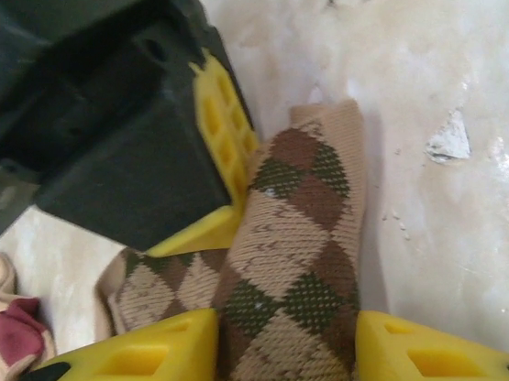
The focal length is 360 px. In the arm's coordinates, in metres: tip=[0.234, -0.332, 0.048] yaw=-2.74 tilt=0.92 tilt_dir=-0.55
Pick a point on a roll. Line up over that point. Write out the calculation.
Roll: pixel (301, 276)
Spot straight below the gripper: (287, 327)
Gap right in the image ≈ 0.005 m
Gap up in the image ≈ 0.013 m
Image right, in the arm's axes = (cos(yaw), sin(yaw)) = (cos(-2.74), sin(-2.74)) = (-0.920, -0.391)
Image up, in the arm's axes = (-sin(yaw), cos(yaw)) = (0.391, -0.920)
Move = gap right × image right + gap up × image up = 0.005 × (-0.920, -0.391) + 0.013 × (0.391, -0.920) = (0.000, -0.014) m
New position = tip + move = (0.234, -0.332) + (0.000, -0.014) = (0.234, -0.346) m
Distance to move = √(0.000² + (-0.014)²) = 0.014 m
Lined up before the move (within 0.02 m)? 0.014 < 0.02, so yes
